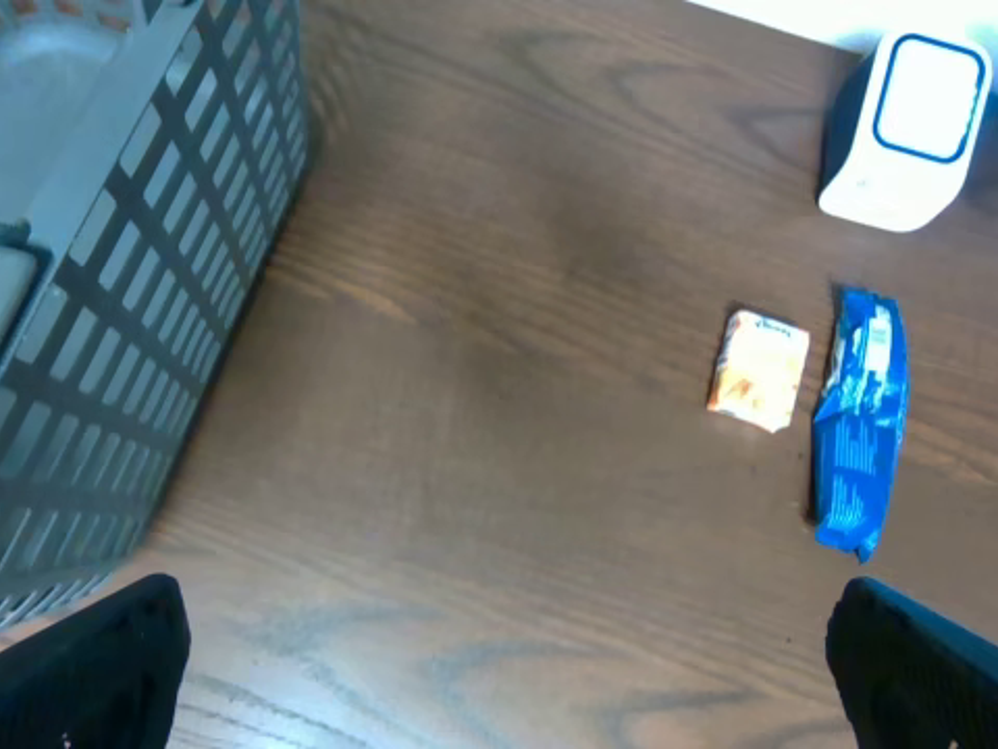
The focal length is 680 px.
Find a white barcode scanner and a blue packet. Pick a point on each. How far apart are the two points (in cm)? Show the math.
White barcode scanner: at (907, 111), depth ≈ 48.2 cm
Blue packet: at (865, 392), depth ≈ 47.3 cm
Offset in the image plane ≈ 20.5 cm
Depth offset = 48.2 − 47.3 = 0.9 cm
Total distance = √(offset in the image plane² + depth offset²) = √(20.5² + 0.9²) = 20.5 cm
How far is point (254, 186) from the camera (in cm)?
36.8
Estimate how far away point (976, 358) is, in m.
0.520
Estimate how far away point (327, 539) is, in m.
0.436
